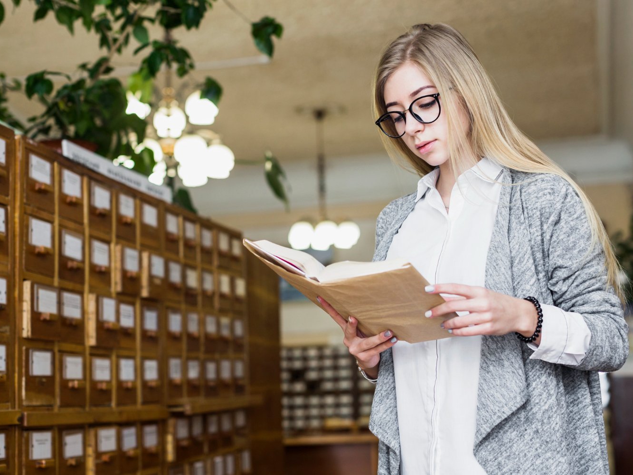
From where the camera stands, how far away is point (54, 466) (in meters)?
2.18

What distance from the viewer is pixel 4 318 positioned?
6.51 feet

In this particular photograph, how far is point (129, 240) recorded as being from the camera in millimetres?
2725

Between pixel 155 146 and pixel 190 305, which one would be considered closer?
pixel 190 305

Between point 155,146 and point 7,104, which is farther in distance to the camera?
point 7,104

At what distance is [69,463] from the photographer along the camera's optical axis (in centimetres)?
226

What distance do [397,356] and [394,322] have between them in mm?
158

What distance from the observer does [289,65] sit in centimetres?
569

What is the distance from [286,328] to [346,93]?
315cm

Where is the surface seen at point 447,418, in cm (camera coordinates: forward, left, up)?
(125, -22, -30)

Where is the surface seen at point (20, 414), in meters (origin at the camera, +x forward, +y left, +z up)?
(1.99, 0.79, -0.47)

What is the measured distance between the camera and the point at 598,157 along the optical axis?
7794 millimetres

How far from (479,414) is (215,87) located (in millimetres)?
2356

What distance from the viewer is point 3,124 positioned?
2071 millimetres

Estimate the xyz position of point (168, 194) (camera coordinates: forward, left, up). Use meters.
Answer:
(3.12, 0.61, 0.18)

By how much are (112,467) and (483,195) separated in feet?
5.76

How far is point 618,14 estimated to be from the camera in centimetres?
496

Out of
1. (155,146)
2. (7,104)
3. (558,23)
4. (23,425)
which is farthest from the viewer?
(7,104)

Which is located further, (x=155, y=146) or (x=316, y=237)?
(x=316, y=237)

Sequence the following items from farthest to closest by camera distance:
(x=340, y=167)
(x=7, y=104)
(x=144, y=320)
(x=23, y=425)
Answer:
(x=340, y=167) > (x=7, y=104) > (x=144, y=320) > (x=23, y=425)

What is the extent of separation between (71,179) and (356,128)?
16.5ft

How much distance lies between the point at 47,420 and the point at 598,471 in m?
1.50

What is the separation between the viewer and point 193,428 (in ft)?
10.5
